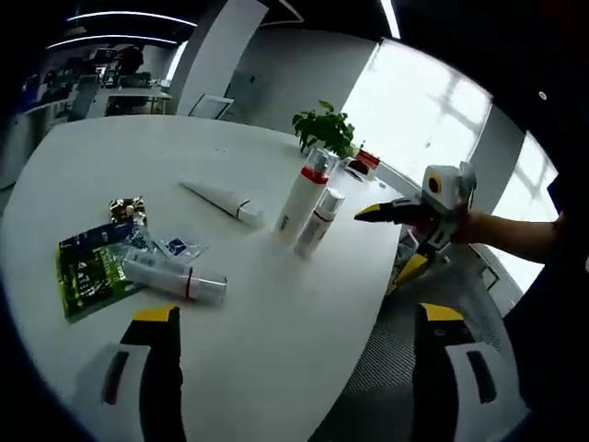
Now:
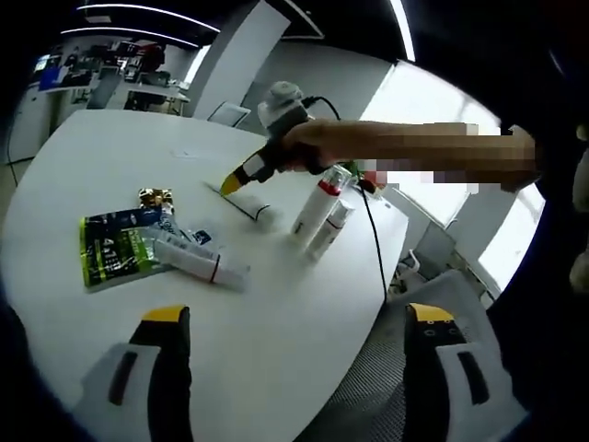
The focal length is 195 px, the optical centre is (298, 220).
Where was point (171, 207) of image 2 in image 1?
[143, 216]
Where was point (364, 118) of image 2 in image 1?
[351, 99]
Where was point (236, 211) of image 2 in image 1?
[215, 210]
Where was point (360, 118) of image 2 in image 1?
[346, 99]
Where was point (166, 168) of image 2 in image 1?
[140, 172]
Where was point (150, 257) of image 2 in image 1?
[122, 277]
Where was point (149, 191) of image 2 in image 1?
[120, 202]
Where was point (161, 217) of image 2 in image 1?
[133, 230]
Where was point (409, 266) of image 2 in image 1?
[408, 246]
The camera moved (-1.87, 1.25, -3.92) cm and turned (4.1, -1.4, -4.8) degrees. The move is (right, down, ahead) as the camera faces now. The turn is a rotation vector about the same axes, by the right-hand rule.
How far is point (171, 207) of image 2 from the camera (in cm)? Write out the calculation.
In image 1: (143, 216)
Lens distortion: too large to triangulate
Depth by eye ~ 27.1 cm
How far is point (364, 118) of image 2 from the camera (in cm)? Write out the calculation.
In image 1: (351, 99)
Lens distortion: too large to triangulate
Depth by eye ~ 236.9 cm
